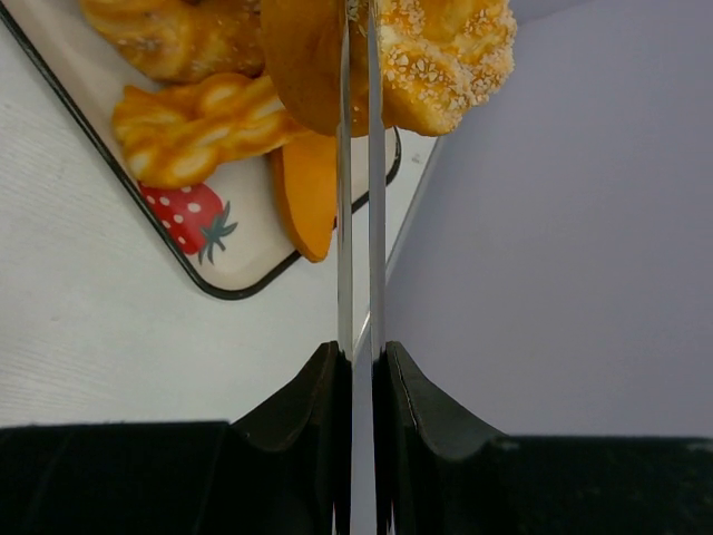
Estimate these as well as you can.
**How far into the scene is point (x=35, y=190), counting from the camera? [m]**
Roughly 0.282 m

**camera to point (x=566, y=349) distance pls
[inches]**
Roughly 14.9 in

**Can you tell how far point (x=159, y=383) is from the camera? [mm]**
Roughly 347 mm

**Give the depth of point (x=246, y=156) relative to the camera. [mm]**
Roughly 330 mm

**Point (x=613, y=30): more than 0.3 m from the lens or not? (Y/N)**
Y

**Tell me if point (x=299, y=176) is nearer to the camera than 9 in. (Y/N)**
N

